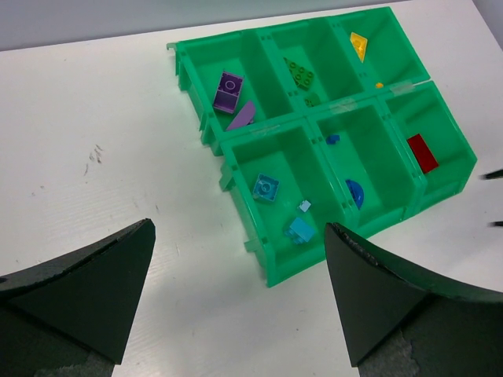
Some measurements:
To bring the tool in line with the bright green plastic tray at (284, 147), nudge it right.
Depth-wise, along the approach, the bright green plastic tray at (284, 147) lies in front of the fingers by 253 mm.
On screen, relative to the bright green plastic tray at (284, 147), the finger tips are lower.
